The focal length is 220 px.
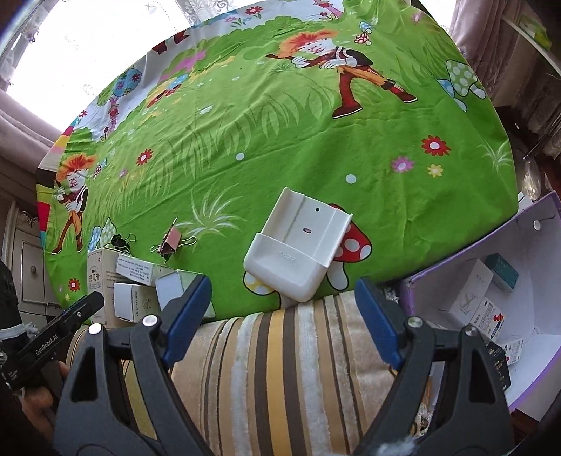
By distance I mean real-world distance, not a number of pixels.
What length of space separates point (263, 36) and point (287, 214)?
0.390 m

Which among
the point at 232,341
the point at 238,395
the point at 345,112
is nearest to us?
the point at 238,395

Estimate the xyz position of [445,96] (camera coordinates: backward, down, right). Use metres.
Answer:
(-0.179, -0.150, 0.199)

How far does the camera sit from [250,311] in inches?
6.97

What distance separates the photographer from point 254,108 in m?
0.248

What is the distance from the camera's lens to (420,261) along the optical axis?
0.153m

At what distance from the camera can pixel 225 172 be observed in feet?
0.744

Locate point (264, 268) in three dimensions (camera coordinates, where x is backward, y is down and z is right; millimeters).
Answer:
(-160, 38, -15)

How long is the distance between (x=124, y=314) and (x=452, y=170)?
0.365 metres

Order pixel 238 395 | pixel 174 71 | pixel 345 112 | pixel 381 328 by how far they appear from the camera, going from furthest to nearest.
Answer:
pixel 174 71, pixel 345 112, pixel 238 395, pixel 381 328

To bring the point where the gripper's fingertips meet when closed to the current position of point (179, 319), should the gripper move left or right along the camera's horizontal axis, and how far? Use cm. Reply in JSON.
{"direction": "left", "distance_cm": 4.4}

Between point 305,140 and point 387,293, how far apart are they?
0.169m

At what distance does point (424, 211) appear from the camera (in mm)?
163

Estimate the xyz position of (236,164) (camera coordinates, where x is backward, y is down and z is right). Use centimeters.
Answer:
(-22.7, -5.8, -5.1)

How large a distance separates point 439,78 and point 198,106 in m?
0.351

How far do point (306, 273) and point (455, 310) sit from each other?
0.667 feet

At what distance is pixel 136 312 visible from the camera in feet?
0.534

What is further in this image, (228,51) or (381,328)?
(228,51)

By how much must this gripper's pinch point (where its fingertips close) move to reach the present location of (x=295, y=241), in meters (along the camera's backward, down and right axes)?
(-0.055, -0.016, 0.009)

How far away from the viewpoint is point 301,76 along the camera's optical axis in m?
0.252

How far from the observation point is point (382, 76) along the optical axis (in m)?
0.223

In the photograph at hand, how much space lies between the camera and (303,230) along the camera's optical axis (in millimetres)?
186

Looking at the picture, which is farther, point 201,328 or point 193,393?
point 201,328

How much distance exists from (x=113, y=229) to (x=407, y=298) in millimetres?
380

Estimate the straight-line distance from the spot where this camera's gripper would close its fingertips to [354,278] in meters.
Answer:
0.068

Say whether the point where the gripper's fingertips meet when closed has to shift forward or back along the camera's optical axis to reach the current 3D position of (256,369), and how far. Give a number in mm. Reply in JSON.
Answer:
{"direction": "back", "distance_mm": 19}

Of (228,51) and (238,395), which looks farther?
(228,51)
